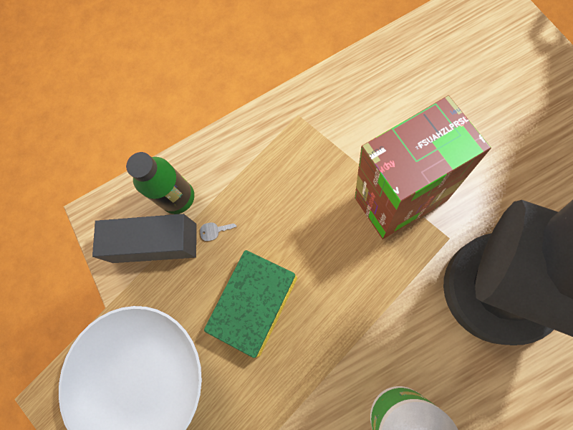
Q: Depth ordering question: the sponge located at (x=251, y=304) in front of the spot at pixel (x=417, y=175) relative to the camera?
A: No.
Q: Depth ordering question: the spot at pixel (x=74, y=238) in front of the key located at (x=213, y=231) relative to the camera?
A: No.
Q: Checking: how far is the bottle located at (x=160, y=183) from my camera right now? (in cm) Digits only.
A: 49.0
